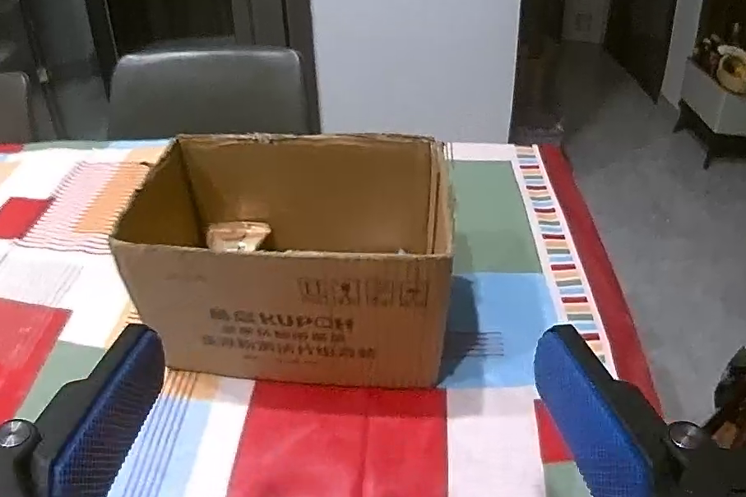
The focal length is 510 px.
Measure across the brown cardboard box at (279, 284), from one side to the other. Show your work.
True size ≈ 20.1 cm
Opposite edges: (276, 378), (285, 136)
Size in pixels = √((285 - 276)² + (378 - 136)²) = 242 px
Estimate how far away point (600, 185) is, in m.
1.855
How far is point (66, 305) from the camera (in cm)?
47.0
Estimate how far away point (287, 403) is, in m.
0.378
